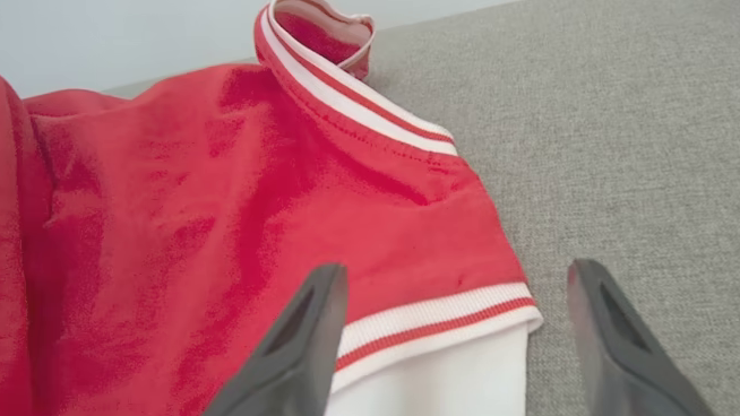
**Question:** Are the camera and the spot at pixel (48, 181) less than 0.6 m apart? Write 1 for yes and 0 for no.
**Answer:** 1

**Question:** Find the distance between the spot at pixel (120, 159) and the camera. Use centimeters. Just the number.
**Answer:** 22.7

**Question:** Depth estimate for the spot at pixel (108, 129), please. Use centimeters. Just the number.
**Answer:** 23.9

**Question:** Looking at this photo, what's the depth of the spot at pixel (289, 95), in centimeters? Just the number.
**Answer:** 22.7

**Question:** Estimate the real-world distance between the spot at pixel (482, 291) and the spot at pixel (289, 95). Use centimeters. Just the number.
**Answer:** 11.8

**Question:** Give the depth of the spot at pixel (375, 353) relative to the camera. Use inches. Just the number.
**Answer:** 5.7

